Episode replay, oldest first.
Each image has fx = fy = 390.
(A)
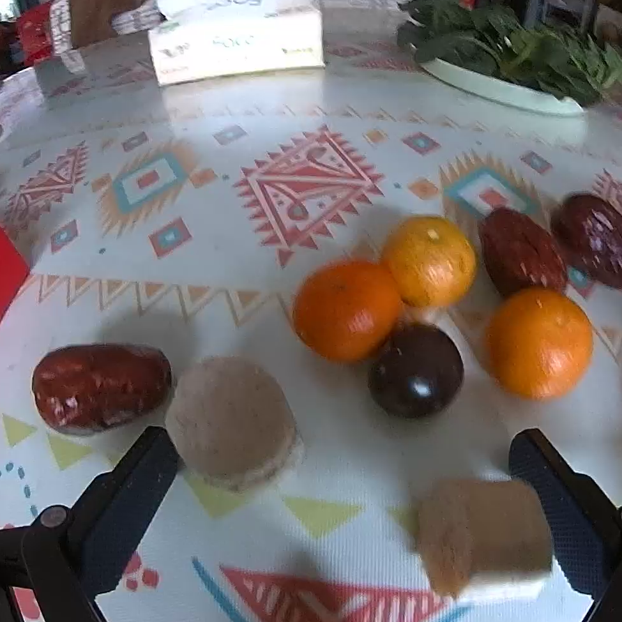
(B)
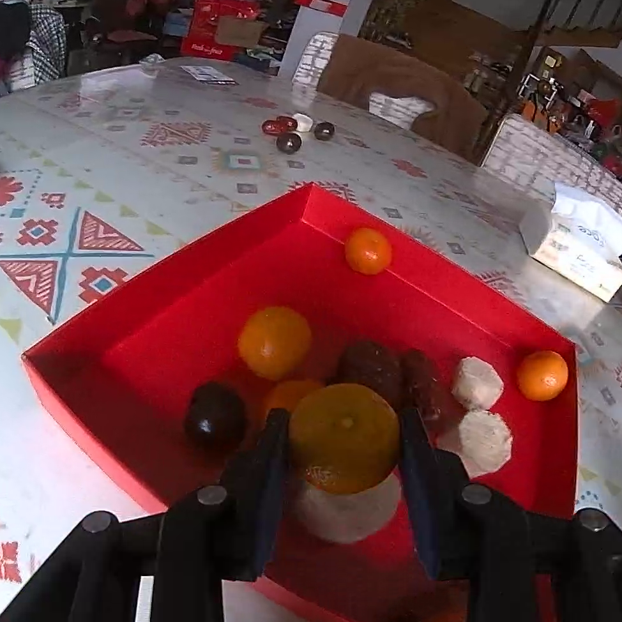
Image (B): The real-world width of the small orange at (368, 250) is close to 3 centimetres.
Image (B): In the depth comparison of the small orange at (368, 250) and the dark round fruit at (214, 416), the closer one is the dark round fruit.
